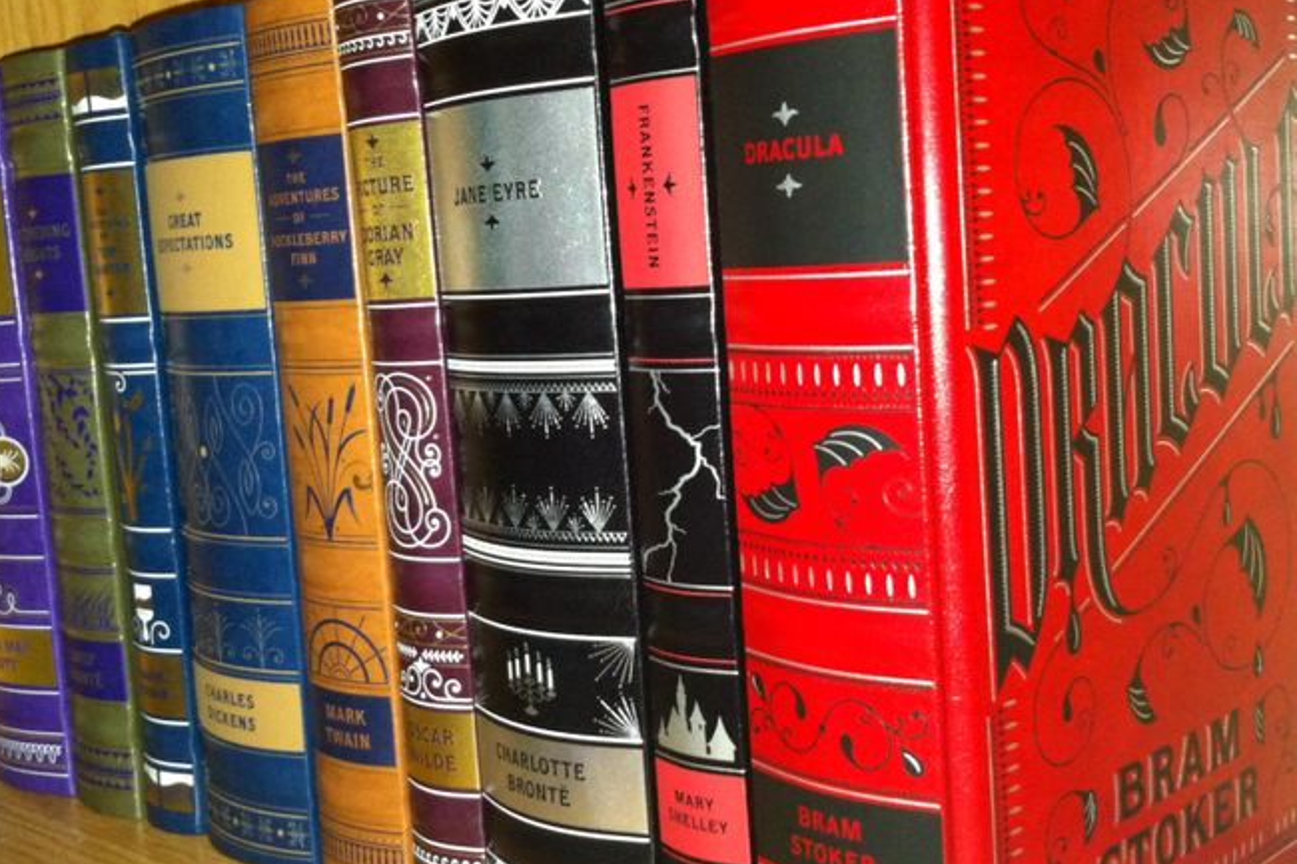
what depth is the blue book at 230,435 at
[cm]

53

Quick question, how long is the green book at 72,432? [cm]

19

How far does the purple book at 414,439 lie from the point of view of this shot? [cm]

50

